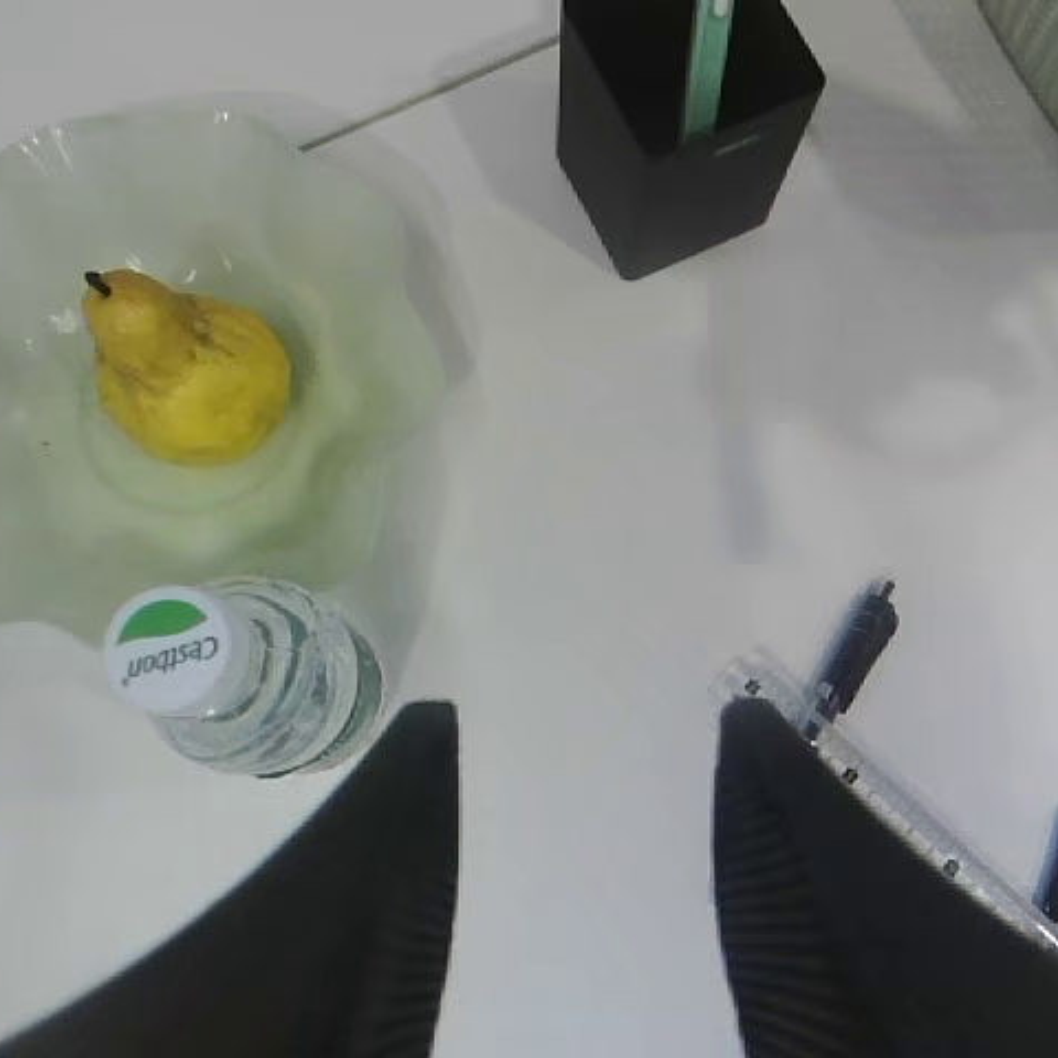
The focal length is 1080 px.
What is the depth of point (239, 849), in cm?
42.2
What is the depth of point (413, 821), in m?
0.091
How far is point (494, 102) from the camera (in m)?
0.503
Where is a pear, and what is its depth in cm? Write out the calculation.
Location: (192, 364)
Opposite edges: (97, 348), (285, 410)
Apparent size = sqrt((285 - 97)^2 + (410 - 348)^2) = 198 px
Physical size: about 7.2 cm
Depth = focal length * physical size / apparent size = 1080 * 7.2 / 198 = 39.3 cm
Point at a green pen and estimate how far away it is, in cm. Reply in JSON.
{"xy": [702, 76], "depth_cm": 43.2}
